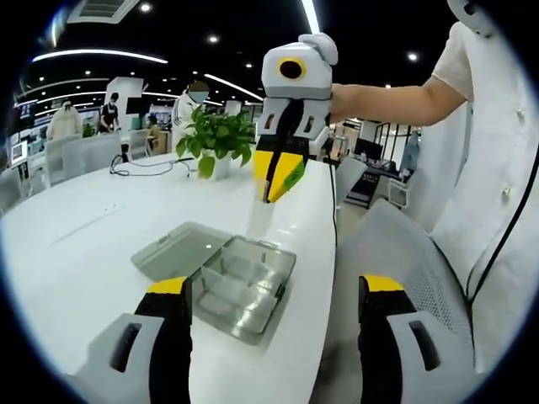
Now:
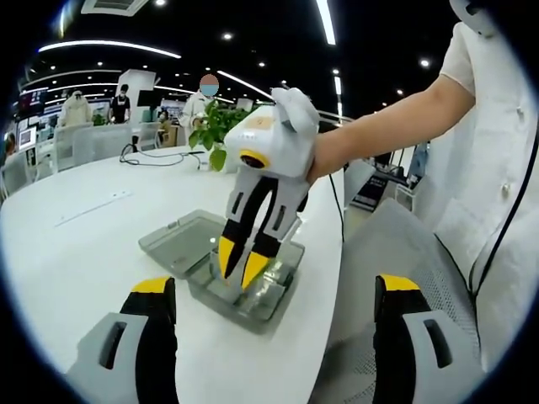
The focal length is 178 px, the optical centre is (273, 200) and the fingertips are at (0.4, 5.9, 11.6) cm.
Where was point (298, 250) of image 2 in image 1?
[290, 258]
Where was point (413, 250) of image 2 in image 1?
[408, 254]
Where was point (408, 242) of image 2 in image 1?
[402, 246]
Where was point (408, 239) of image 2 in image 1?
[403, 242]
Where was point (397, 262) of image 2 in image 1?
[392, 266]
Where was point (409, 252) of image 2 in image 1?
[404, 256]
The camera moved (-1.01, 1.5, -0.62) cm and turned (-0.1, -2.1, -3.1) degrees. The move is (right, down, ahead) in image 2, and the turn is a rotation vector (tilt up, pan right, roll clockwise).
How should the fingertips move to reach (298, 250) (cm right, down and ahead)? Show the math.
Match in image 1: (290, 258)
Lens distortion: small
With the camera's turn undone = (290, 258) rotated by (0.1, 2.1, 3.1) degrees = (293, 259)
Disparity in y = 259 - 250 = 9 px, too small to triangulate
Estimated depth ≈ 28.2 cm
Right of the camera ≈ 4.2 cm
Down from the camera ≈ 8.2 cm
From the fingertips = (right, down, depth) - fingertips = (4.2, 8.2, 28.2) - (0.4, 5.9, 11.6) = (3.8, 2.3, 16.6) cm
Between the fingers? no
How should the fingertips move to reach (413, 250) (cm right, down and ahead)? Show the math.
Match in image 1: (408, 254)
Lens distortion: too large to triangulate
Estimated depth ≈ 20.4 cm
Right of the camera ≈ 21.9 cm
Down from the camera ≈ 7.7 cm
From the fingertips = (right, down, depth) - fingertips = (21.9, 7.7, 20.4) - (0.4, 5.9, 11.6) = (21.5, 1.8, 8.8) cm
Between the fingers? no
